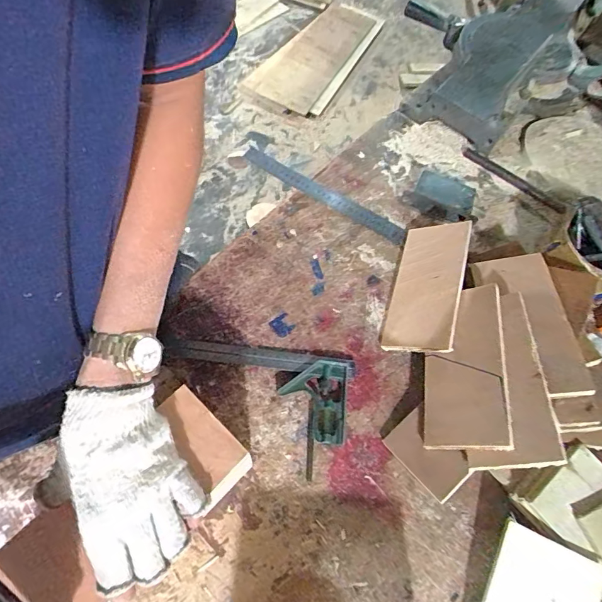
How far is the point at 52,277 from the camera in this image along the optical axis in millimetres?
263

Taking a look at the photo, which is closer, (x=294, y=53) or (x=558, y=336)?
(x=558, y=336)

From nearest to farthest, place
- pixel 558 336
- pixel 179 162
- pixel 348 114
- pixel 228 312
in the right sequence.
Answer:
pixel 179 162, pixel 558 336, pixel 228 312, pixel 348 114

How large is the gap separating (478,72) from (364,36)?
146.3cm

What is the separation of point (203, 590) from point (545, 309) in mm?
467

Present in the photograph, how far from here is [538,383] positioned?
0.41 meters

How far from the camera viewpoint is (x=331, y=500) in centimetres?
45.1

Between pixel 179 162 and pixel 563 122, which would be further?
pixel 563 122

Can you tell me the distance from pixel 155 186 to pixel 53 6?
158 millimetres

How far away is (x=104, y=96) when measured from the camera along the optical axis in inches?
8.72

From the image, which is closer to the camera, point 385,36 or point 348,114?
point 348,114

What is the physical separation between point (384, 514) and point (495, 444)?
0.14 m

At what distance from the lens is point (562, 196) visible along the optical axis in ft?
2.02

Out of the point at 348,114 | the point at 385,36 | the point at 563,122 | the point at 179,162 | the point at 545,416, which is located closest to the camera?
the point at 179,162

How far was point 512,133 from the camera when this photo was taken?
79.0 cm

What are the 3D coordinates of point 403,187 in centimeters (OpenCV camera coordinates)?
(16.6, -18.4, 67.0)

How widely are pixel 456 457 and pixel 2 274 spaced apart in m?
0.42

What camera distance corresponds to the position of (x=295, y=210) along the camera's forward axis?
629 millimetres

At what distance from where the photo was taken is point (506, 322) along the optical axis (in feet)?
1.53

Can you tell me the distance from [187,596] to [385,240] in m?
0.49

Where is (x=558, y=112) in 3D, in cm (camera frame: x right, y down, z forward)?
(51.7, -37.9, 83.2)

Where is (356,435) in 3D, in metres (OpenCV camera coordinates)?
(0.064, 0.157, 0.483)

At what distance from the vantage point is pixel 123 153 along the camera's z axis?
258mm
